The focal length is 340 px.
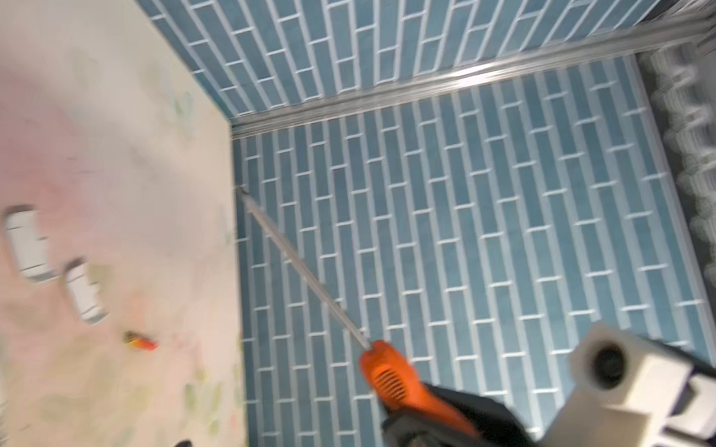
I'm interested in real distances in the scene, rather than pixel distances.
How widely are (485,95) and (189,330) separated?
0.725 m

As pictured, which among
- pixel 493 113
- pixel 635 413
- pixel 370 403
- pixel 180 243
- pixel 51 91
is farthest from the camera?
pixel 493 113

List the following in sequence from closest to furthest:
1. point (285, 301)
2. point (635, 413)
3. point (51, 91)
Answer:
point (635, 413)
point (51, 91)
point (285, 301)

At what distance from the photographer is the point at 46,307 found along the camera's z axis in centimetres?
24.5

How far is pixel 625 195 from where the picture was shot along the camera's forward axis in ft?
2.398

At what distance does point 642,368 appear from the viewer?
0.144 metres

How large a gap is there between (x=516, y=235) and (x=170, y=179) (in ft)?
2.103

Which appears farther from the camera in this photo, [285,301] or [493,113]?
[493,113]

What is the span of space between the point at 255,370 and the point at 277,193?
0.378 meters

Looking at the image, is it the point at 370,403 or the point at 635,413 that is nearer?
the point at 635,413

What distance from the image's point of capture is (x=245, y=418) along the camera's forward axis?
0.615 m

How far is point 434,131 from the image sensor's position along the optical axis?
0.786m

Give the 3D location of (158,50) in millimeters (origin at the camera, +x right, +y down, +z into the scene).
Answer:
(-302, -242, 490)

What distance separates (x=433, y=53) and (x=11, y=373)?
0.777 metres

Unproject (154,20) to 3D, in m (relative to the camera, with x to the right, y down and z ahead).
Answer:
(-0.325, -0.299, 0.519)

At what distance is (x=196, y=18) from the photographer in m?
0.536

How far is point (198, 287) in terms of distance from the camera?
0.505 metres

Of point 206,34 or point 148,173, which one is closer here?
point 148,173

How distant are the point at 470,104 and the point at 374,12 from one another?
0.967 ft

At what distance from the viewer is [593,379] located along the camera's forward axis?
162 millimetres

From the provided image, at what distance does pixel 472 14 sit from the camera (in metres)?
0.655

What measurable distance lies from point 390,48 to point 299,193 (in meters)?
0.324

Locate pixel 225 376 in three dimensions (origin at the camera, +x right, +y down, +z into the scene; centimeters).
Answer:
(-23.9, 25.7, 55.5)
